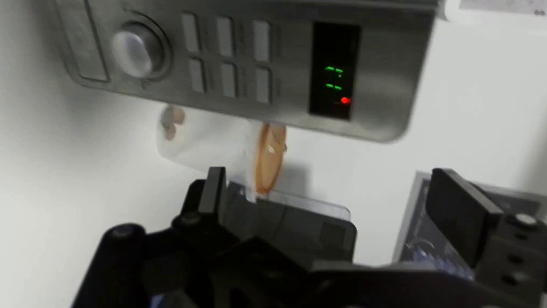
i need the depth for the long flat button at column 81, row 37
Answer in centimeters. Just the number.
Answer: 25.2
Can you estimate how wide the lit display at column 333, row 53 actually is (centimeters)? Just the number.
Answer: 2.2
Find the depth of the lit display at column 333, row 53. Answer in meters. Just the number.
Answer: 0.197
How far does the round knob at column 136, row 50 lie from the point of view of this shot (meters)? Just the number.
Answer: 0.228
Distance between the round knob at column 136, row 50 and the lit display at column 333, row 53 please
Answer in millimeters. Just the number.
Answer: 113
